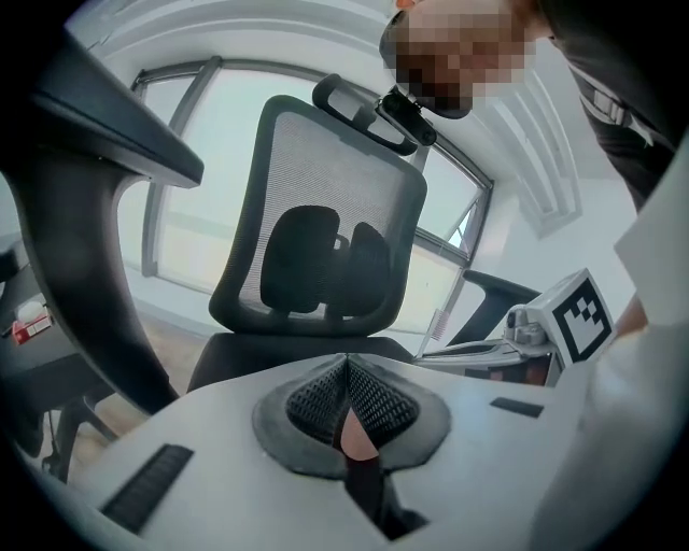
**Question:** Which one's further back, pixel (392, 248) or pixel (287, 334)?
**Answer:** pixel (392, 248)

**Question:** Estimate the extra distance from the camera to pixel (383, 212) compared with pixel (482, 305). Measure in cm. Digits only.
**Answer:** 12.3

**Question:** How far apart, point to point, are pixel (392, 248) and pixel (362, 197) (cm)? Digits only.
**Answer:** 15.9

**Question:** What's the camera's distance to pixel (401, 196) (cm)? Digits only.
**Answer:** 45.5

**Question:** Pixel (362, 197) is how far from the camera (cm)? Digits only.
**Answer:** 38.9

**Question:** How much distance separates the camera from pixel (429, 260) (cm)? Digits only.
**Answer:** 125.8

